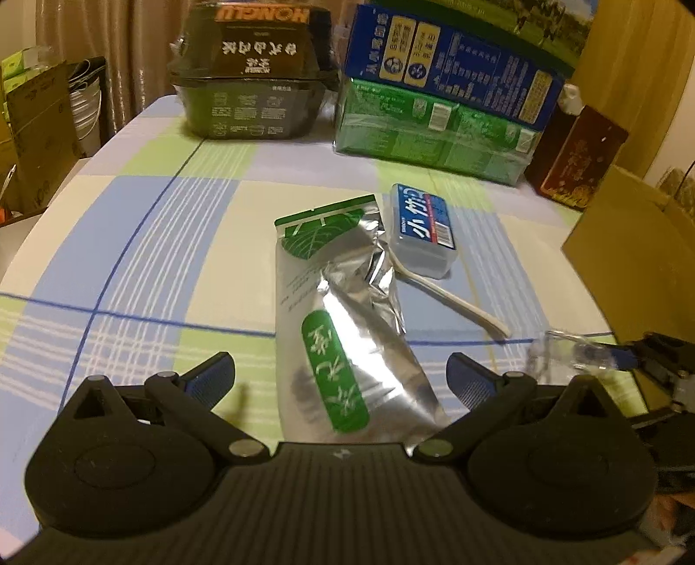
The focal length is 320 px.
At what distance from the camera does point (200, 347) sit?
0.178m

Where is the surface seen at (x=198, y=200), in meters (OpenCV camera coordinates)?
(-0.128, -0.069, 0.267)

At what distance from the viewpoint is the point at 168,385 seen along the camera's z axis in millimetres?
83

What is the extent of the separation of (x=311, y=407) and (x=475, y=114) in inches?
14.17

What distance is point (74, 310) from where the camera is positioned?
170mm

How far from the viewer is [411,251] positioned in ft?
0.773

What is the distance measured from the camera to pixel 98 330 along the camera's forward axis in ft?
0.547

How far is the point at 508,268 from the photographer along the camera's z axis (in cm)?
27.9

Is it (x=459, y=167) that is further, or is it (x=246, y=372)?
(x=459, y=167)

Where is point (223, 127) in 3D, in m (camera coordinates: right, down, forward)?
(-0.137, -0.174, 0.332)

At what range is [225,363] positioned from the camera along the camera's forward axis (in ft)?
0.411

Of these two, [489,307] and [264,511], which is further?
[489,307]

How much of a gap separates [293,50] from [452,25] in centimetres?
17.2

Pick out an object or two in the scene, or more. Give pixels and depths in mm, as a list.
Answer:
- cream plastic spoon (451, 300): 234 mm
- blue label (423, 230): 238 mm
- crumpled silver foil pouch (343, 322): 156 mm
- dark carton (256, 74): 283 mm

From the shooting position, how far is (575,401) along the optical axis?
6.8 cm

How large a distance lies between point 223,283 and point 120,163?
0.229 metres

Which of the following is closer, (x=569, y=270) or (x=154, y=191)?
(x=154, y=191)

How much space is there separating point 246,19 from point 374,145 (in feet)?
0.679
